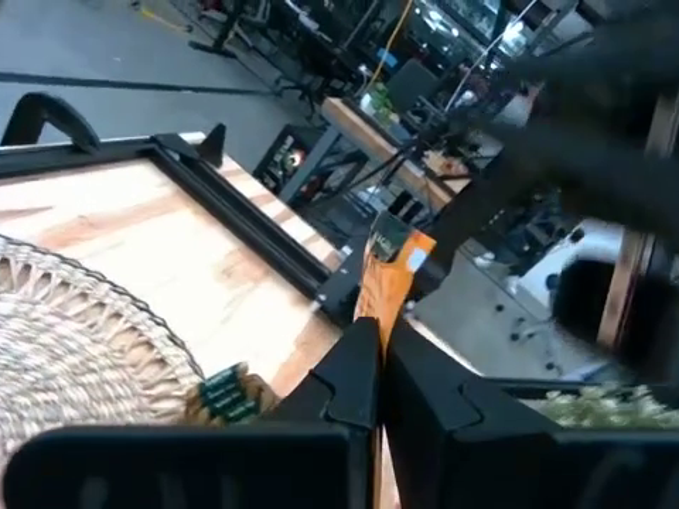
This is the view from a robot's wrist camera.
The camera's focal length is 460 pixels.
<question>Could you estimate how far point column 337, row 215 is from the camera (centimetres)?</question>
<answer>278.8 centimetres.</answer>
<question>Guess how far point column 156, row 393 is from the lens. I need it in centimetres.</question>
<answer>36.4 centimetres.</answer>
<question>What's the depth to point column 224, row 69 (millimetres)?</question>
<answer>4053 millimetres.</answer>
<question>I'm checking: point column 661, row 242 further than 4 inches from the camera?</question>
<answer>Yep.</answer>
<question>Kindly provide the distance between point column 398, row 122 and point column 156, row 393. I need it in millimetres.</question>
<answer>1910 millimetres.</answer>
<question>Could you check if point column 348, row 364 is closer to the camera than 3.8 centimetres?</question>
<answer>Nope.</answer>
